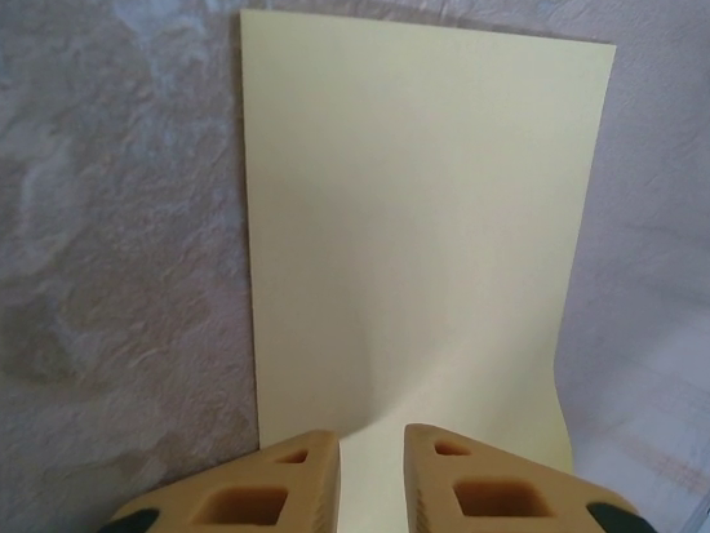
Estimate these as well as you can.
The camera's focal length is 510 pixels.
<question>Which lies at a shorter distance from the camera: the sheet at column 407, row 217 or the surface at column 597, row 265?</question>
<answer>The sheet at column 407, row 217</answer>
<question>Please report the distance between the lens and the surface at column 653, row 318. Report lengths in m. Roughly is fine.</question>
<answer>Around 0.21 meters</answer>
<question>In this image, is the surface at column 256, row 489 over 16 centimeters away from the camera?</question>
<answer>No</answer>
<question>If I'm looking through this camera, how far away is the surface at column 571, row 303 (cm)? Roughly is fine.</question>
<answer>Around 15 centimeters</answer>
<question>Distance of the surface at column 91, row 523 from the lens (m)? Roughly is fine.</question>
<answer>Around 0.07 meters</answer>
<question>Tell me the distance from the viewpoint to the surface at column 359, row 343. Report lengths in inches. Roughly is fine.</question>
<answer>Around 4 inches</answer>
